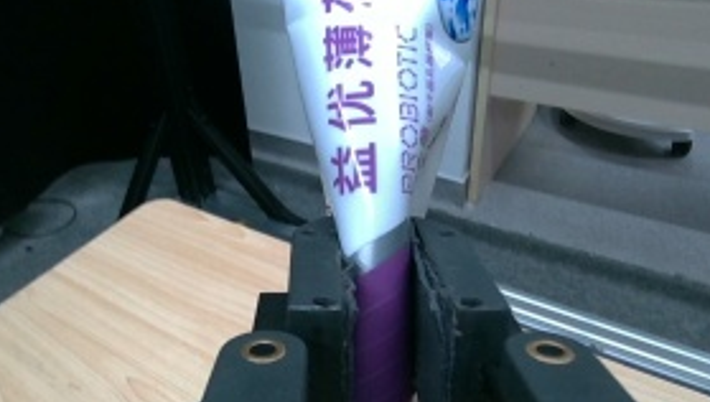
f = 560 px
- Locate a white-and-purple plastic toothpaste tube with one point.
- (377,103)
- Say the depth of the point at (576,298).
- Somewhere near 1.27 m.
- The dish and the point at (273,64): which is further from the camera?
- The camera can't see the dish from here.
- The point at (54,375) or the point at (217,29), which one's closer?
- The point at (54,375) is closer to the camera.
